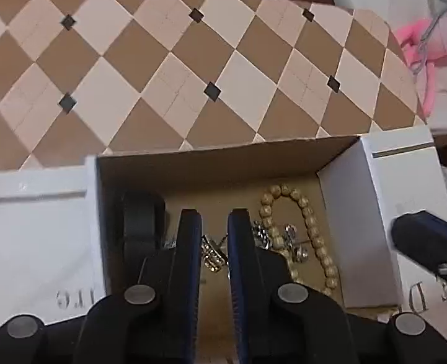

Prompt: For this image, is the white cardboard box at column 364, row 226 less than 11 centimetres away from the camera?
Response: no

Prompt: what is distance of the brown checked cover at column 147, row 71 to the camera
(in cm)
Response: Somewhere near 30.6 centimetres.

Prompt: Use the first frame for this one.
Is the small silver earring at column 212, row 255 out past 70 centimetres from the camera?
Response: no

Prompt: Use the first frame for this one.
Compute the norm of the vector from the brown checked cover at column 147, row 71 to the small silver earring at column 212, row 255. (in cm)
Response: About 15.9 centimetres apart.

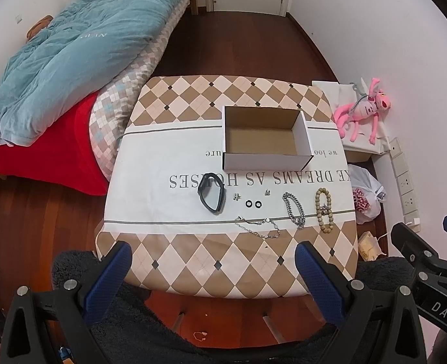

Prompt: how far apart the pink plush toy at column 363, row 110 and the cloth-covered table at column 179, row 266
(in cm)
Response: Roughly 101.2 centimetres in a straight line.

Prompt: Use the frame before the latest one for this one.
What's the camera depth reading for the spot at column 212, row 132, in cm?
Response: Around 30.3 centimetres.

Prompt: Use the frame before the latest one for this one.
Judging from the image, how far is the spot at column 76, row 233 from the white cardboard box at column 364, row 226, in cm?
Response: About 20.2 centimetres.

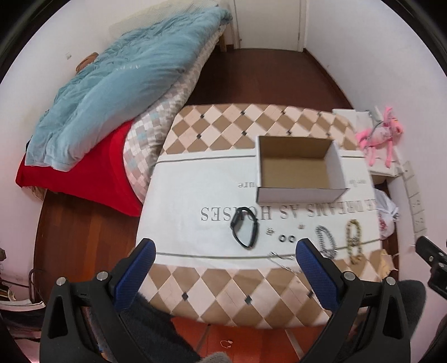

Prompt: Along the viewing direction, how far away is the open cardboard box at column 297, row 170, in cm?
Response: Estimated at 36.6 centimetres.

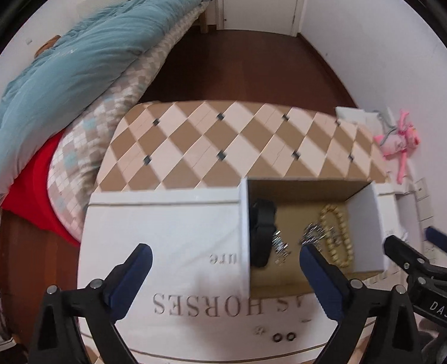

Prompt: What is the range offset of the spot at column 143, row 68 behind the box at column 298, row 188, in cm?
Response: About 22.9 centimetres.

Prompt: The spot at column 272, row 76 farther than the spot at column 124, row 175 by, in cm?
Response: I'd say 84.2 centimetres.

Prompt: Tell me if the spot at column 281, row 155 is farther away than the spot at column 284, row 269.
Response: yes

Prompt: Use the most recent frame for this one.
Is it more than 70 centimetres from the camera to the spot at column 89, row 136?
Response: no

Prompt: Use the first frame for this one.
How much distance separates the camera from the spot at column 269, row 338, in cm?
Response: Roughly 7.3 centimetres from the viewpoint.

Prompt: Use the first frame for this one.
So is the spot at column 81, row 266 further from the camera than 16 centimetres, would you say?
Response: yes

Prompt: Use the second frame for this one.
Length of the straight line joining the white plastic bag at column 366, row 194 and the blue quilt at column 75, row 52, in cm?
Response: About 117.9 centimetres, straight-line.

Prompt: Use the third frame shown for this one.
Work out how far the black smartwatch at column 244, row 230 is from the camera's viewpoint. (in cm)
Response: The depth is 32.8 centimetres.

